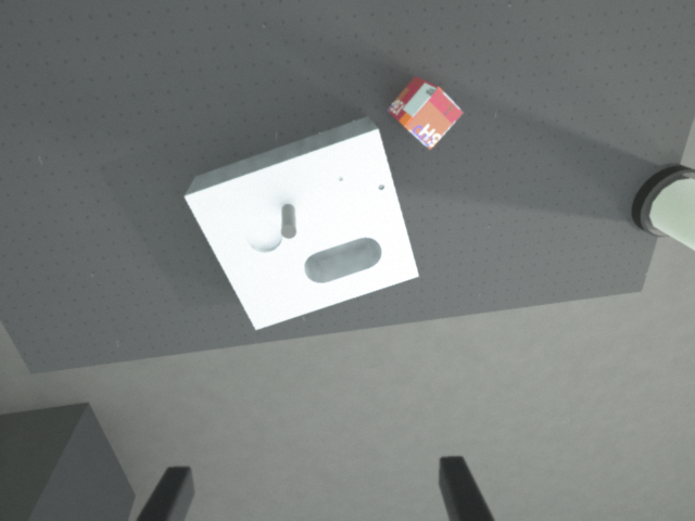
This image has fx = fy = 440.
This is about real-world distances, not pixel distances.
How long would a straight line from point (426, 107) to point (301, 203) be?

15 centimeters.

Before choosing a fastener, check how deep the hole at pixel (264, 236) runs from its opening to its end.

1 centimeter.

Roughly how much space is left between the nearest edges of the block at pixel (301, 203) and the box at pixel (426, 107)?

2 centimeters.

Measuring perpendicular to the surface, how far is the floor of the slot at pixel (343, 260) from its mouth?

5 centimeters.

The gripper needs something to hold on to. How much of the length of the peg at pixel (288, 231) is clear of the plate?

5 centimeters.

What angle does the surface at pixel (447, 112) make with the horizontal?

0 degrees.

